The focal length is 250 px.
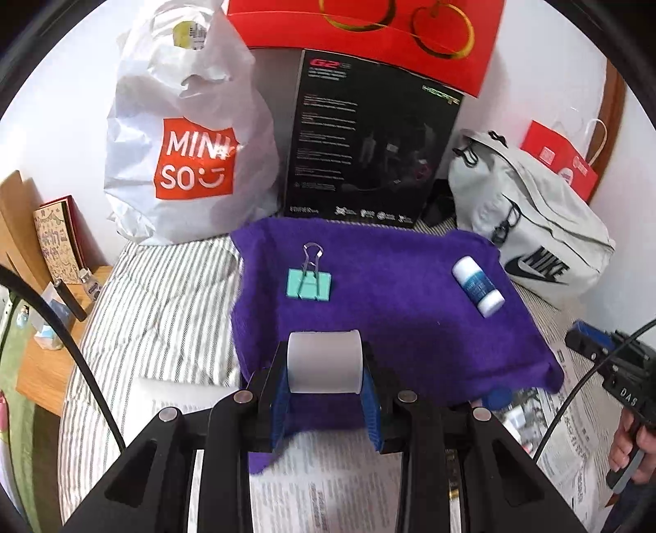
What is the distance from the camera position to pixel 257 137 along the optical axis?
0.210 metres

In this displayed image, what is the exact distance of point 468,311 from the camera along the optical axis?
0.273 m

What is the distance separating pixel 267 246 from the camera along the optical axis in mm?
256

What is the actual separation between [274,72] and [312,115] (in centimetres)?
9.5

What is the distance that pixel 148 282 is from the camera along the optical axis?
9.31 inches

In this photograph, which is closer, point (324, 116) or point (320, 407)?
point (320, 407)

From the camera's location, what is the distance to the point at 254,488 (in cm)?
13.2

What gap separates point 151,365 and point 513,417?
0.343 m

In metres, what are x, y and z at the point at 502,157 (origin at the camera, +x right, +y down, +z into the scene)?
(0.247, -0.178, 0.249)

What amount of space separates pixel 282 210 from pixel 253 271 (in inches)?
6.15

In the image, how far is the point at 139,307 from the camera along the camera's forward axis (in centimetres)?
21.5

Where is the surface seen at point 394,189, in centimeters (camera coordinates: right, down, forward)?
(10.0, -13.6, 32.9)

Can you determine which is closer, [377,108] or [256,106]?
[256,106]

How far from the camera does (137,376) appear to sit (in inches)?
6.62

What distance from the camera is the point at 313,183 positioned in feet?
1.028

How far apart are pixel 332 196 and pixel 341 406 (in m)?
0.263

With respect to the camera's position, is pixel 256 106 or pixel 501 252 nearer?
pixel 256 106

